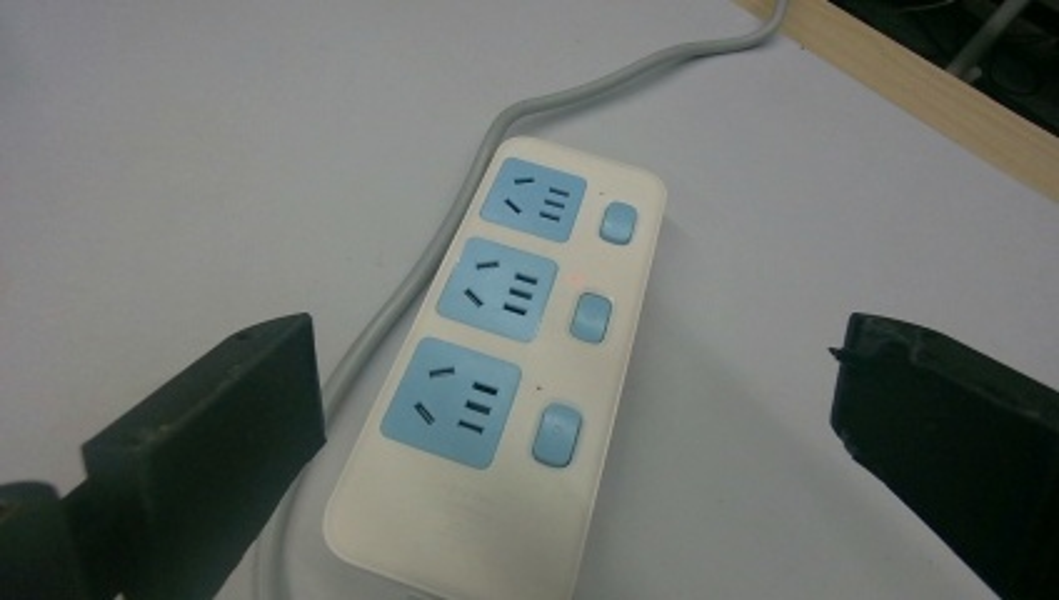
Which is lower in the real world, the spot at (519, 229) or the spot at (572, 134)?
The spot at (572, 134)
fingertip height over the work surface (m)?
0.087 m
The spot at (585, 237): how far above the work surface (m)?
0.029 m
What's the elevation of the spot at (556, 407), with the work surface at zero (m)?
0.030 m
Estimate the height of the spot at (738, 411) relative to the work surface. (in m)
0.000 m
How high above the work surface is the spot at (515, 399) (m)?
0.029 m
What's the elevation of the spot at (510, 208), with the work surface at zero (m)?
0.029 m
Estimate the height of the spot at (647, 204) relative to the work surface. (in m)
0.029 m
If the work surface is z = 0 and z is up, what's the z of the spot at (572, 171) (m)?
0.029 m
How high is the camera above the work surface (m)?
0.186 m
